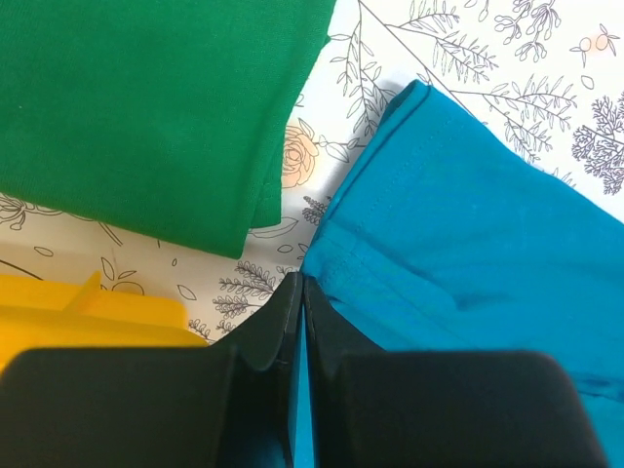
Give me the difference in range between the point at [448, 307] and the point at [81, 134], the first being farther. Roughly 0.070 meters
Give me the difference in range between the point at [85, 179] and the point at [582, 427], the first being farther. Roughly 0.096 meters
Give me the difference in range between the point at [77, 122] and the point at [511, 454], the first being farther. Roughly 0.091 meters
dist the point at [582, 427] to the point at [511, 454]? Roughly 0.007 meters
From the point at [133, 224], how far is the point at [85, 179]? Roughly 0.022 meters
need distance the point at [77, 122] to the point at [81, 134] Roughly 0.004 meters
